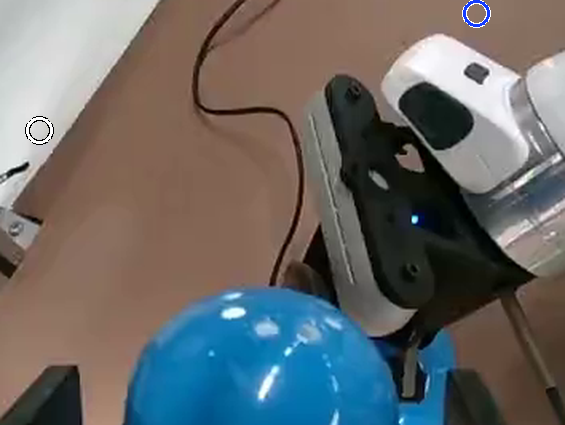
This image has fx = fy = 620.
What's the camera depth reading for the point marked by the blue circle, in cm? 57.1
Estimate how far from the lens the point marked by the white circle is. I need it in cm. 53.9
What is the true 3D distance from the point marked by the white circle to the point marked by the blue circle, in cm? 41.3
